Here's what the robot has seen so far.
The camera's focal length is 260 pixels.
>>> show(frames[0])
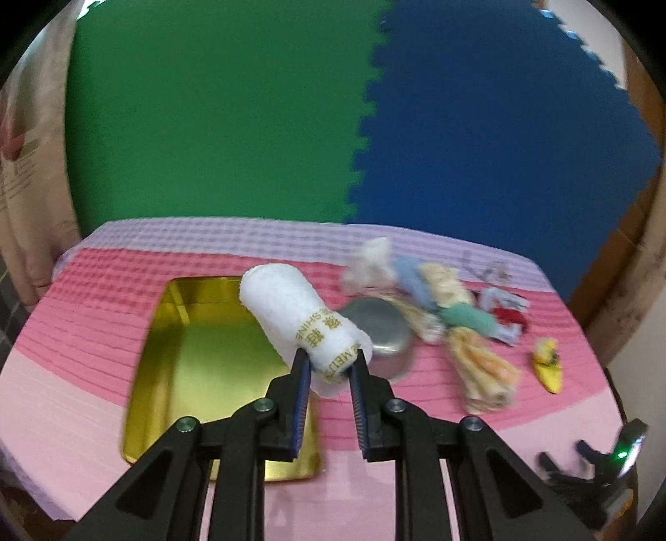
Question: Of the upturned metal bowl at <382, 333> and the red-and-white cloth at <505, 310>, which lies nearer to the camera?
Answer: The upturned metal bowl.

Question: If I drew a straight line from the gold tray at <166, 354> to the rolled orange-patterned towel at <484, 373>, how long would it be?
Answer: Approx. 38.2 centimeters.

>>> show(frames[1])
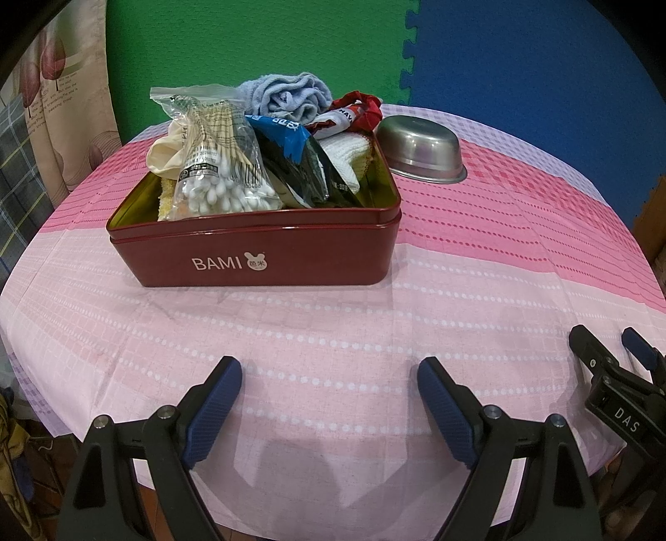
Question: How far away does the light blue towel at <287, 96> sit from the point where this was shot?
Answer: Approx. 14.1 centimeters.

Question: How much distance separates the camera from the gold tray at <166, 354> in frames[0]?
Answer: Approx. 25.6 centimeters.

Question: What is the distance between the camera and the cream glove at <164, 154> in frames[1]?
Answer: Approx. 12.9 centimeters.

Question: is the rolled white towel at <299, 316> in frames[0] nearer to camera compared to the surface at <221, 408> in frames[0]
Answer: Yes.

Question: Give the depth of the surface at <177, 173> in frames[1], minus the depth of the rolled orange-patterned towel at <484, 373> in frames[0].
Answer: -11.7 centimeters.

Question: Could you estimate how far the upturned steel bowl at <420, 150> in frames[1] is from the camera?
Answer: Approx. 21.9 centimeters.

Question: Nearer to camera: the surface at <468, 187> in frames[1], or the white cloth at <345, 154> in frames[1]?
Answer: The white cloth at <345, 154> in frames[1].

